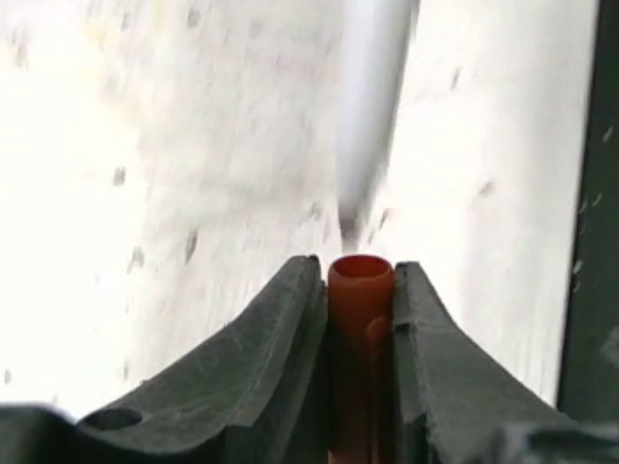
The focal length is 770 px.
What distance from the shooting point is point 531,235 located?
306 mm

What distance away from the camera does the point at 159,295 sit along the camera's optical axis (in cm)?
32.7

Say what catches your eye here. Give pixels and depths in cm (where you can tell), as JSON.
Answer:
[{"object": "white marker pen", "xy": [380, 22]}, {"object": "small red pen cap", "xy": [360, 366], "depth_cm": 12.4}]

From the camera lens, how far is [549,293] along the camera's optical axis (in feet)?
0.987

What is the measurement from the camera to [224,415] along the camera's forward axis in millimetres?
78

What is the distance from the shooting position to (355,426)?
12.8 cm

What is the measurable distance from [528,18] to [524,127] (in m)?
0.049

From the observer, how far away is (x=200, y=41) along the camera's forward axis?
1.120 feet

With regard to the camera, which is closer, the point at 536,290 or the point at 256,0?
the point at 536,290

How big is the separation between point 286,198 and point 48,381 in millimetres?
123

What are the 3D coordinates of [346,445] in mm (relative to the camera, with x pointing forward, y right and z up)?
(131, 7, -36)

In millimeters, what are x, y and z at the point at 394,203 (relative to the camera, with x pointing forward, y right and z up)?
(317, 36, 12)

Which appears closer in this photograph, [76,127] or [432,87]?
[432,87]

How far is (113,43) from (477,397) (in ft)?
0.998

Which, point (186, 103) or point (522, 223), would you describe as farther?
point (186, 103)

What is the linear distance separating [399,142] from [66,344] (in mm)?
162

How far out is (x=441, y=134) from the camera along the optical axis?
0.318 meters

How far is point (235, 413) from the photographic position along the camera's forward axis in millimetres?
79
